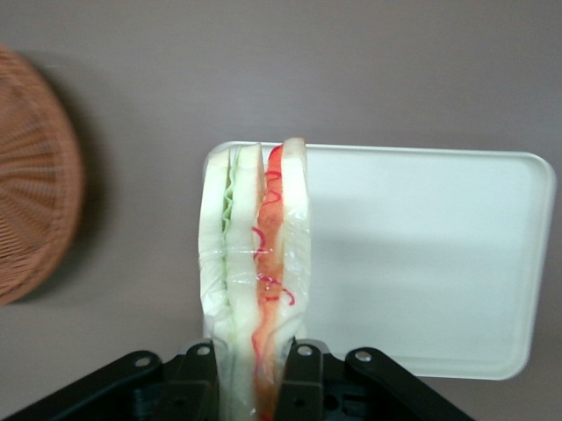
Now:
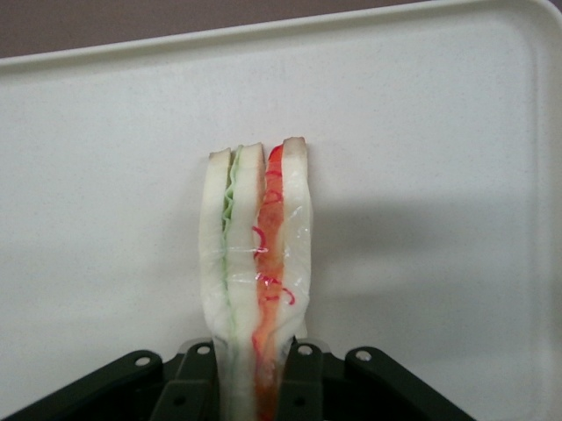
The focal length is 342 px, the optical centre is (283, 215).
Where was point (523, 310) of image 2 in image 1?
[510, 304]
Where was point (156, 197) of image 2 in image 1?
[339, 216]
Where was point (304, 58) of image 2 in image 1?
[425, 162]
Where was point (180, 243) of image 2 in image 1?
[345, 240]
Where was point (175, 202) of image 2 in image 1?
[347, 219]
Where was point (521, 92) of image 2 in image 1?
[526, 196]
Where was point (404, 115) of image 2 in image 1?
[467, 197]
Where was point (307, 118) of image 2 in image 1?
[420, 191]
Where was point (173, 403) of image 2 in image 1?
on the gripper
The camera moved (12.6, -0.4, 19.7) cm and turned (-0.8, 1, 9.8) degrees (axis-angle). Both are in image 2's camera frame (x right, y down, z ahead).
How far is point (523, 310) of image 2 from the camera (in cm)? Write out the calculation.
Match in image 1: (510, 304)
Lens distortion: small
With the camera's turn undone = (510, 304) rotated by (0.8, -1, -9.8) degrees = (512, 259)
Disparity in y = 259 - 310 = -51 px
Pixels from centre = 259 - 215 = 44 px
Depth = (focal length * move down - pixels from centre * move ahead) / disparity = (342 * (-0.4) - 44 * 19.7) / (-51) = (-136.8 - 866.8) / (-51) = -1003.6 / (-51) = 19.7 cm
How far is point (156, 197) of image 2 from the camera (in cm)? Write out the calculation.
Match in image 1: (339, 216)
Lens distortion: small
With the camera's turn undone = (339, 216) rotated by (0.8, -1, -9.8) degrees = (332, 202)
Disparity in x = 332 - 156 = 176 px
Pixels from centre = 332 - 283 = 49 px
Depth = (focal length * move right - pixels from centre * move ahead) / disparity = (342 * 12.6 - 49 * 19.7) / 176 = (4309.2 - 965.3) / 176 = 3343.9 / 176 = 19.0 cm
